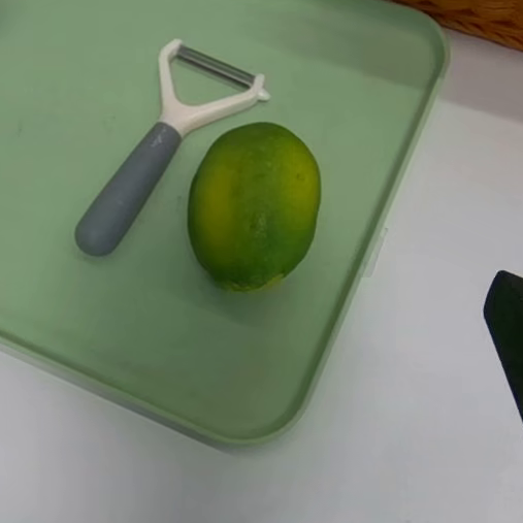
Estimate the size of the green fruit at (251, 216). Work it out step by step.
Real size ≈ 8.1 cm
Edges: (240, 291), (266, 123)
Size in the image = √((266 - 240)² + (291 - 123)²) = 170 px
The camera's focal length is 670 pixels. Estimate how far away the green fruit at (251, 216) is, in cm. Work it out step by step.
Distance from the camera = focal length × real size / size in the image = 670 × 8.1 / 170 = 31.9 cm
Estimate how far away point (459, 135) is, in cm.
36.5
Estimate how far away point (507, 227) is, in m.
0.346
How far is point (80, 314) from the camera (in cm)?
36.6
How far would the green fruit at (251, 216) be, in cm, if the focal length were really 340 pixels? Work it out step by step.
Distance from the camera = focal length × real size / size in the image = 340 × 8.1 / 170 = 16.2 cm
